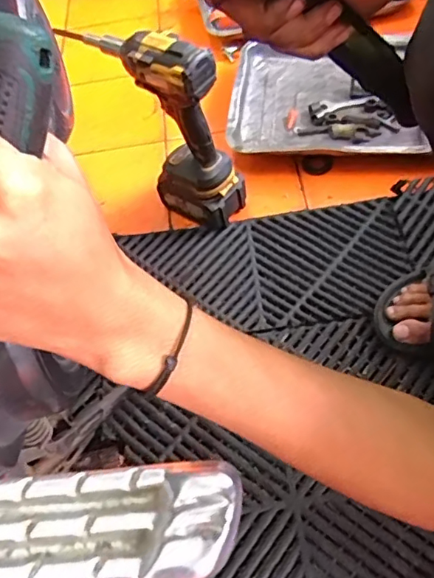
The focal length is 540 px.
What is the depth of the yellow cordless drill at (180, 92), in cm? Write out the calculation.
Edge pixels: (104, 35), (226, 227)
True span ≈ 30.4 cm
Span in the image = √((226 − 104)² + (227 − 35)²) = 227 px
Distance from the camera = focal length × true span ÷ span in the image = 540 × 30.4 ÷ 227 = 72.3 cm
